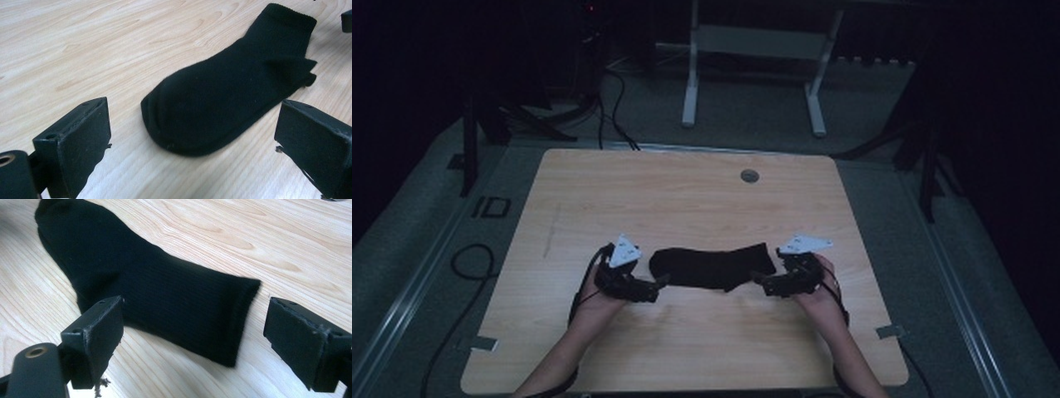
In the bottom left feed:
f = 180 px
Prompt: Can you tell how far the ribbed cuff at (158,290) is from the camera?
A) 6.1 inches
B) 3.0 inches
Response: A)

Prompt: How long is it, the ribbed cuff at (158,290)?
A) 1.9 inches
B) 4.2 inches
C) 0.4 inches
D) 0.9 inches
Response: B)

